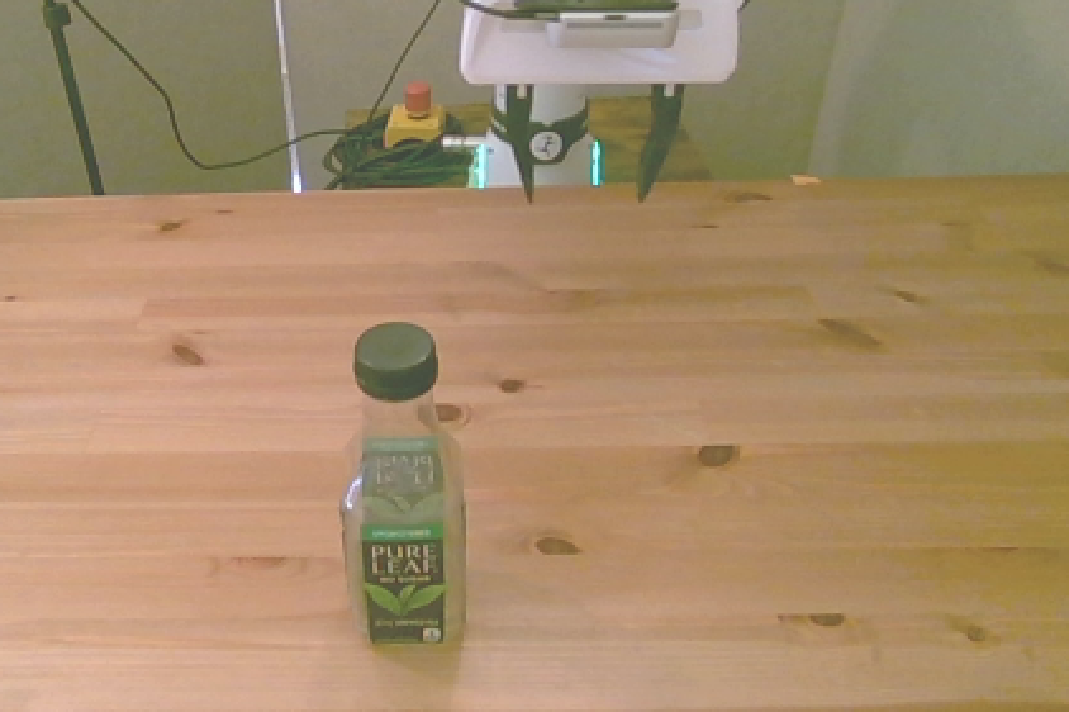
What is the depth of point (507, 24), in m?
0.704
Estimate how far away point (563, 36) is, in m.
0.704
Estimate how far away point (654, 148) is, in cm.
74.7
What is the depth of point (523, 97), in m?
0.733
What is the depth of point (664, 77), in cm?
71.5
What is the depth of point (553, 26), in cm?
70.4
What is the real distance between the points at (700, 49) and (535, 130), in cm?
12.9
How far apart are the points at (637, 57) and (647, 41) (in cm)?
1.2
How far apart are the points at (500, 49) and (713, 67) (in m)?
0.153
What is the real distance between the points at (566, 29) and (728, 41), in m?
0.115
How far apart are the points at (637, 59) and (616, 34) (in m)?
0.024
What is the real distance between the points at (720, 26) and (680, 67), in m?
0.038
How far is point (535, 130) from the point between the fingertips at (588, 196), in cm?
7.5
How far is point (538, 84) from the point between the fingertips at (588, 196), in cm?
10.5
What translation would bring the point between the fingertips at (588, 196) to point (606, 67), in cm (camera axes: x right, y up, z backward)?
0.0, 8.8, 6.6
